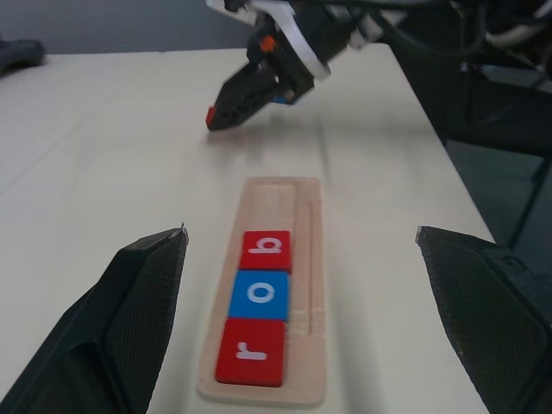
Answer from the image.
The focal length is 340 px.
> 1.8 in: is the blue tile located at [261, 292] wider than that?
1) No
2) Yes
1
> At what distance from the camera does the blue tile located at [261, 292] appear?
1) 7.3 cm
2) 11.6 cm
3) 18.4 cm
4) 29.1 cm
3
